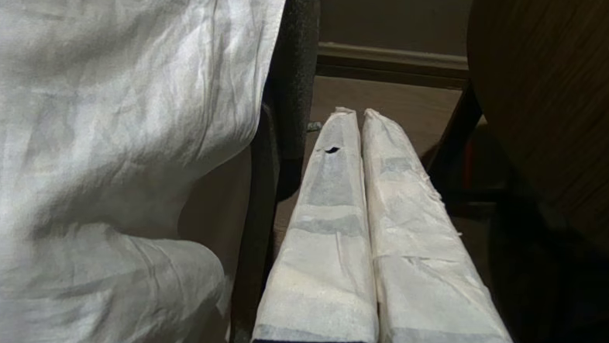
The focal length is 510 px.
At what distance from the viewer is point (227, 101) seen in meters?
0.237

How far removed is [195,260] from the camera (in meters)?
0.244

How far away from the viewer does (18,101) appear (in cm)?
15.5

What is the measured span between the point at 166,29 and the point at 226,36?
0.038 meters

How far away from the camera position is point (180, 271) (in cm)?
22.7

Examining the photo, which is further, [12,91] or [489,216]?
[489,216]

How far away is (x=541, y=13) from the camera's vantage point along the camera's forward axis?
0.908ft

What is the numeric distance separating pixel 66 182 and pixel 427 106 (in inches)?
30.16

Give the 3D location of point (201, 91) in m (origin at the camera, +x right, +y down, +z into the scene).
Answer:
(-0.044, -0.035, 0.218)

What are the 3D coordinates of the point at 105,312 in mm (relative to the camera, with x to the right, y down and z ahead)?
(-69, 49, 179)

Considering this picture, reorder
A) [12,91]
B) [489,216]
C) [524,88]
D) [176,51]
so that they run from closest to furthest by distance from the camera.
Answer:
[12,91] < [176,51] < [524,88] < [489,216]

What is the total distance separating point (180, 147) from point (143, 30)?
49 millimetres

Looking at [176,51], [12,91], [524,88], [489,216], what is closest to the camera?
[12,91]

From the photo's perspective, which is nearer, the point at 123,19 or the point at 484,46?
the point at 123,19

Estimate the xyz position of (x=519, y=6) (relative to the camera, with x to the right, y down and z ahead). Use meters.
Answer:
(0.130, -0.099, 0.297)

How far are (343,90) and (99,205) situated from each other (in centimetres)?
73.1

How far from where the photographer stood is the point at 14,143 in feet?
0.502

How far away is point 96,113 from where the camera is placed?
17.6 cm

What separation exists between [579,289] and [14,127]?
0.796m

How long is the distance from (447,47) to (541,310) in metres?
0.449

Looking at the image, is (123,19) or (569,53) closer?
(123,19)

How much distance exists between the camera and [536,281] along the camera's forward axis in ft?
2.484

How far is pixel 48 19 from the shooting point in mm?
163
